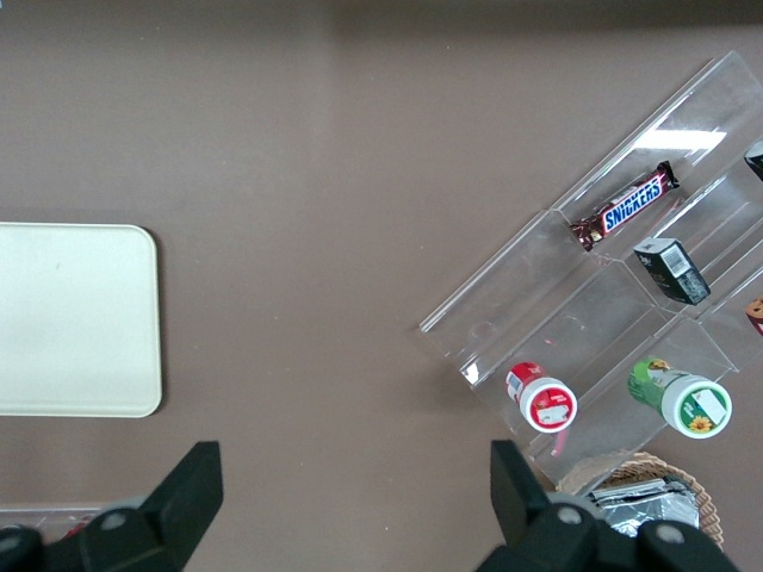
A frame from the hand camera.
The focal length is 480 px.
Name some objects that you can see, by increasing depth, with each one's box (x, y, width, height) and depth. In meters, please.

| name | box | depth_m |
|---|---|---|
| red white plastic bottle | [505, 362, 73, 71] | 0.451 |
| small black box | [634, 238, 77, 67] | 0.476 |
| chocolate bar | [570, 161, 110, 90] | 0.558 |

